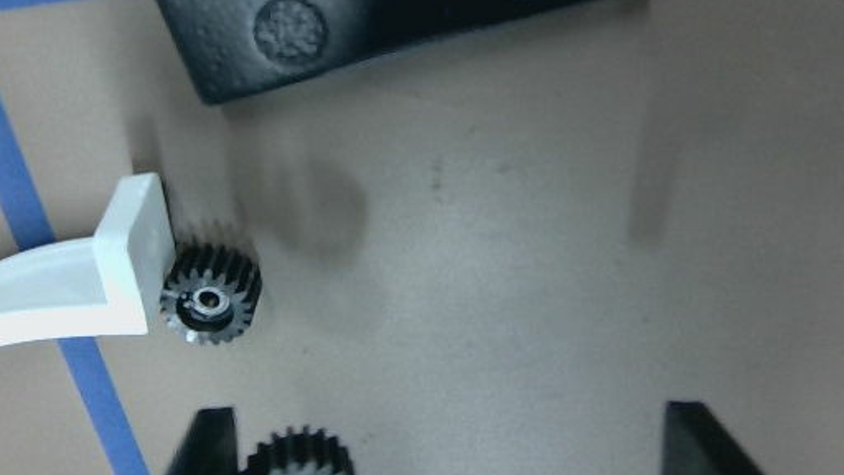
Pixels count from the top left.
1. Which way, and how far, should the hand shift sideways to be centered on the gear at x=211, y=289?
Roughly 5.2 centimetres left for the gear at x=211, y=289.
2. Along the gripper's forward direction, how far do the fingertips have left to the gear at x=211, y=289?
Estimated 1.5 centimetres.
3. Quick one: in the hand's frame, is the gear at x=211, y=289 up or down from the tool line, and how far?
The gripper should go 2.5 centimetres up.
